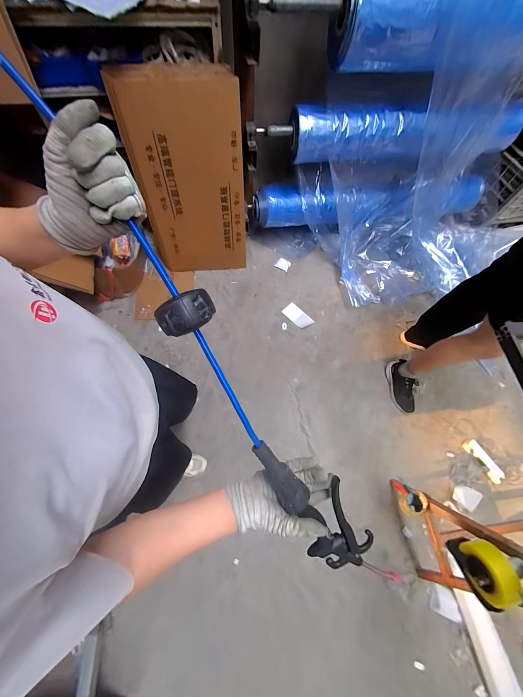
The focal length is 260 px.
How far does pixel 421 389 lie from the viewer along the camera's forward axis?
1461 millimetres

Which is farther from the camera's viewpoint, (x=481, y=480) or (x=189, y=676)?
(x=481, y=480)

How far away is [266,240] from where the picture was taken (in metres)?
1.86

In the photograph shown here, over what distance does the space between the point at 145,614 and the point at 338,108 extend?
245.2 cm

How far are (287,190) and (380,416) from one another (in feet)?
4.61

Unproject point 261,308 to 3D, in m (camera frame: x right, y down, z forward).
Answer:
(0.001, -0.253, 1.652)

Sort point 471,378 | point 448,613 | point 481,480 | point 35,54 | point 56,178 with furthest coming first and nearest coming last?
point 471,378 → point 481,480 → point 448,613 → point 35,54 → point 56,178

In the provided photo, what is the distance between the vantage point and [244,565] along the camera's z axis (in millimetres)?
1146

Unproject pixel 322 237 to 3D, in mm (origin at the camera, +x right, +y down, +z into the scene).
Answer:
(428, -776, 1828)

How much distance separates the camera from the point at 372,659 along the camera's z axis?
108.2 cm

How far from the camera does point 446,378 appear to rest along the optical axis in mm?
1549

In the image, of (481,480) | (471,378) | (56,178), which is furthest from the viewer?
(471,378)

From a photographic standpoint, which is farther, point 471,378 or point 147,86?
point 471,378

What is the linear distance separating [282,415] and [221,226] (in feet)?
3.67

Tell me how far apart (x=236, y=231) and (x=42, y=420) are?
1535 mm

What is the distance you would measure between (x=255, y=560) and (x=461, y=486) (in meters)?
1.05

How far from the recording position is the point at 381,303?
1717 mm

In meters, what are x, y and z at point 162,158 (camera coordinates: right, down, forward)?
(-0.452, -0.868, 1.190)

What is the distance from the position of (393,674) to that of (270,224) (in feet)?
7.49

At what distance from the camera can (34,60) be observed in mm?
961

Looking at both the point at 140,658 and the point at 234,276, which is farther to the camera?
the point at 234,276

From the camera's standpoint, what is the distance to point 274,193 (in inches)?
61.41

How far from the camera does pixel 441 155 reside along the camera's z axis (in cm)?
138.7
